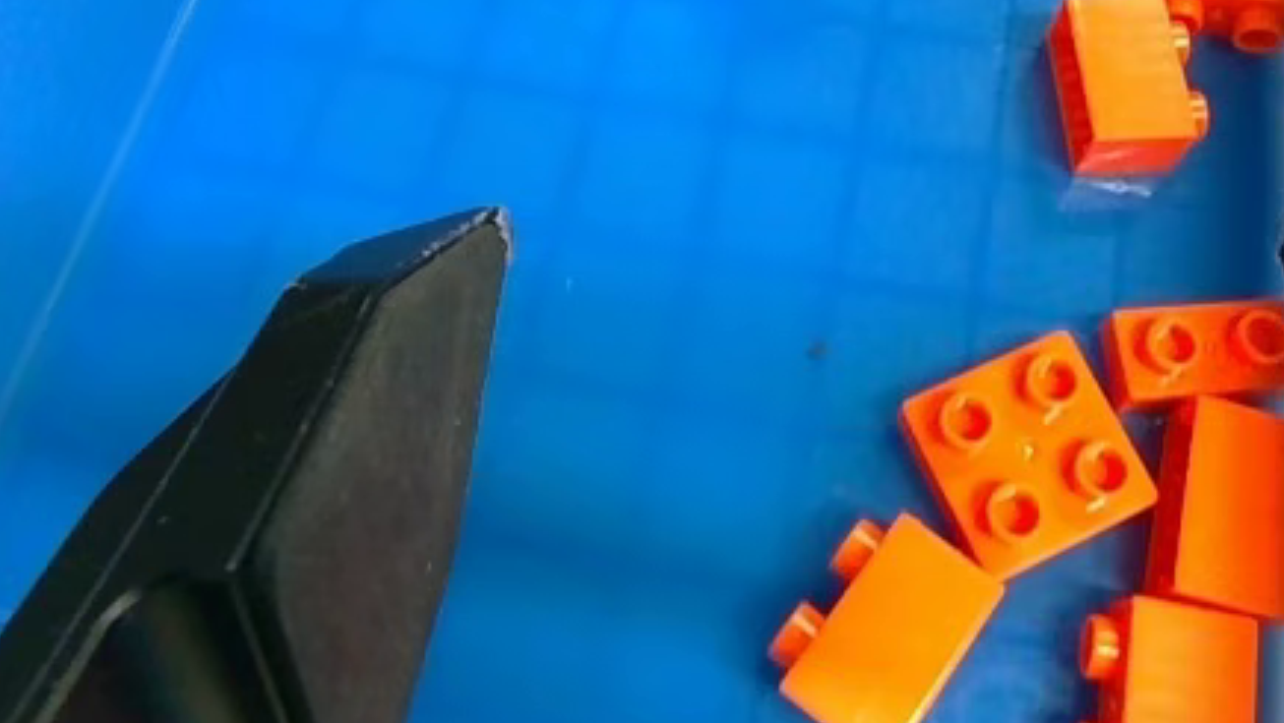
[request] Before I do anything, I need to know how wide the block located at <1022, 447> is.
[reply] 29 millimeters.
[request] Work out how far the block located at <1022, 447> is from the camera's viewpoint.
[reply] 173 millimeters.
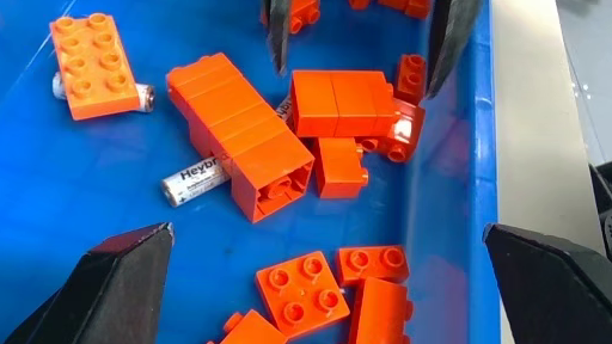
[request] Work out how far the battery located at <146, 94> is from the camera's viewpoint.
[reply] 217 millimeters.
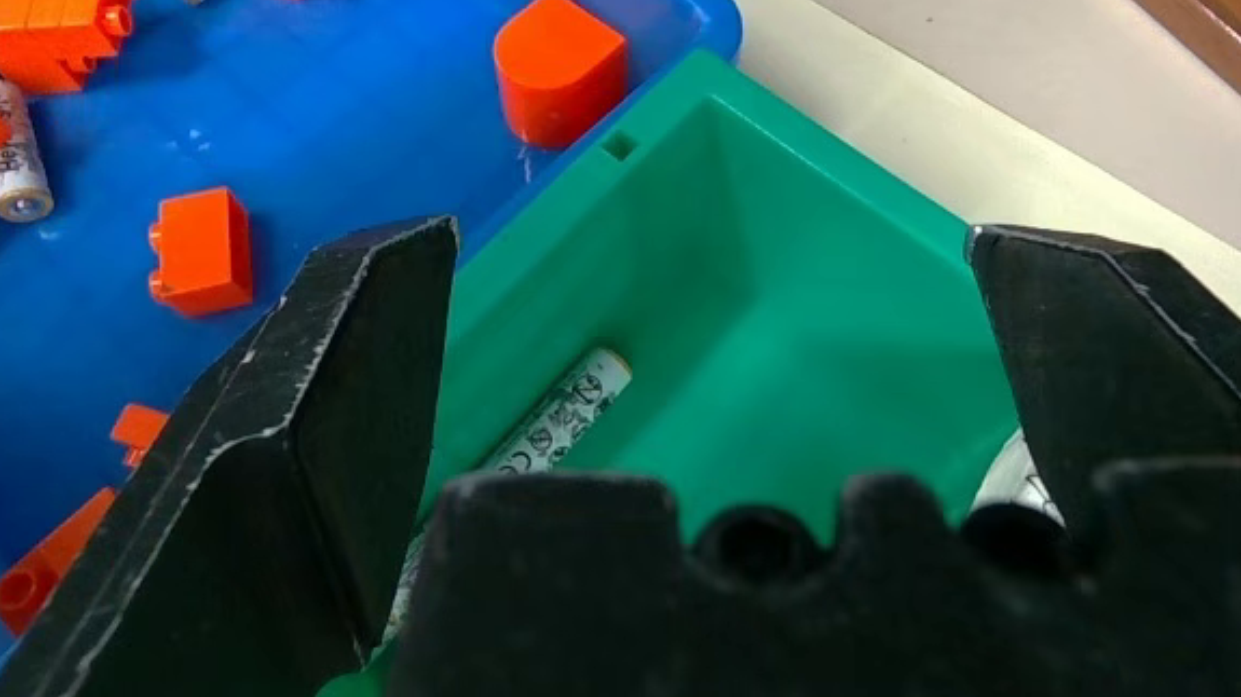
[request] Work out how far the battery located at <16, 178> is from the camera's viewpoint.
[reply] 239 millimeters.
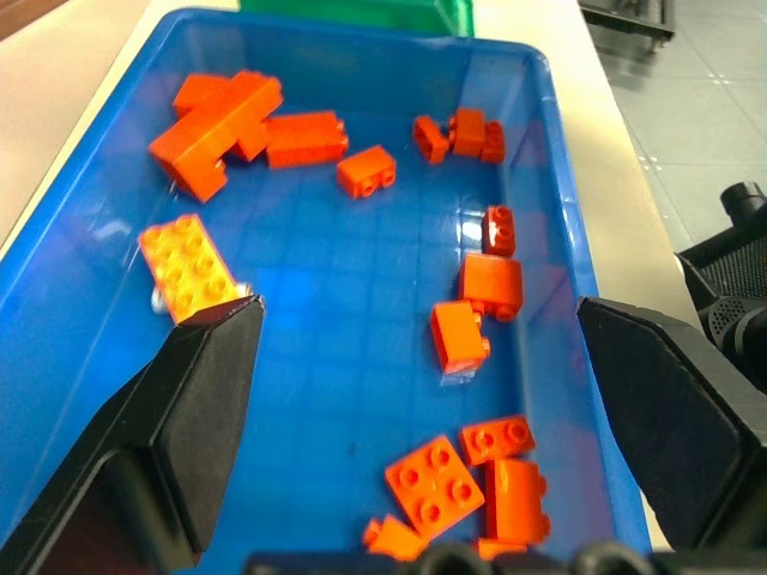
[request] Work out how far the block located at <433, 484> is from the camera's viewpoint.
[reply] 181 millimeters.
